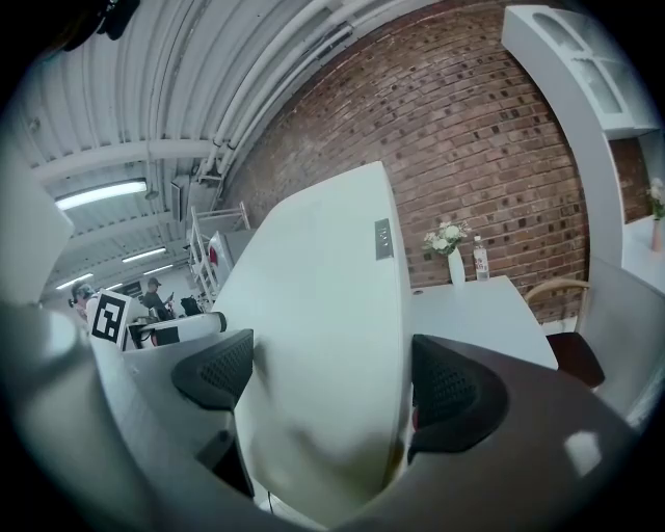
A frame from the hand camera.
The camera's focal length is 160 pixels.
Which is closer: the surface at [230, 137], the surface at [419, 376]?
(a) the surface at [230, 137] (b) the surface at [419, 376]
b
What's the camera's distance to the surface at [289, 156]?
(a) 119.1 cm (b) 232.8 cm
a
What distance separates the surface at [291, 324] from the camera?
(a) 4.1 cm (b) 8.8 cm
b
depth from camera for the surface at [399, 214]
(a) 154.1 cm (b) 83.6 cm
b
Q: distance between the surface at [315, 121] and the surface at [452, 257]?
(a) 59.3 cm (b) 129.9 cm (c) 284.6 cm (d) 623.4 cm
b
